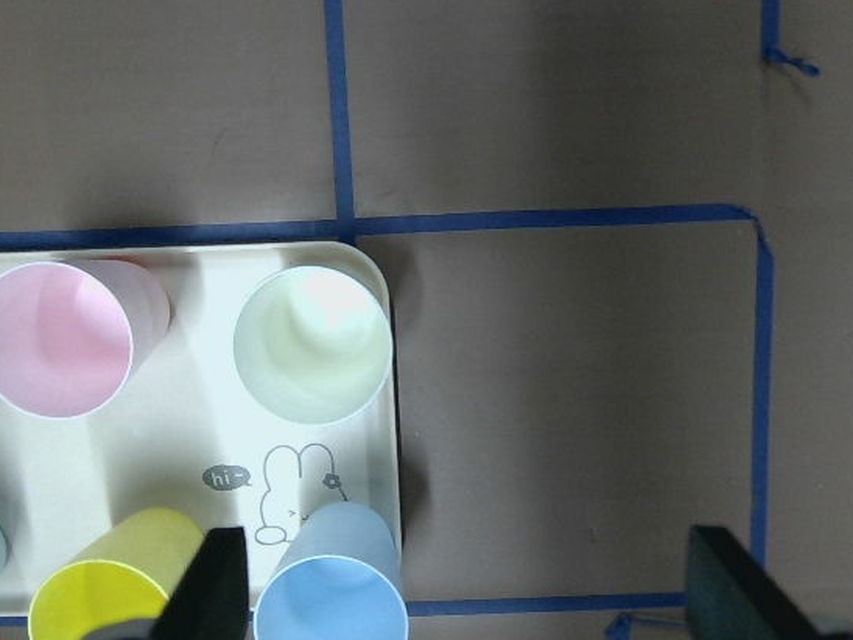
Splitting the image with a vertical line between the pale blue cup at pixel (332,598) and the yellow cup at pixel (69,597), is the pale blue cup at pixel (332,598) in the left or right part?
right
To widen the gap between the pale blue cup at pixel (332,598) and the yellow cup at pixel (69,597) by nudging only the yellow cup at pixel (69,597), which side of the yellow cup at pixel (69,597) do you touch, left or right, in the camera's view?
right
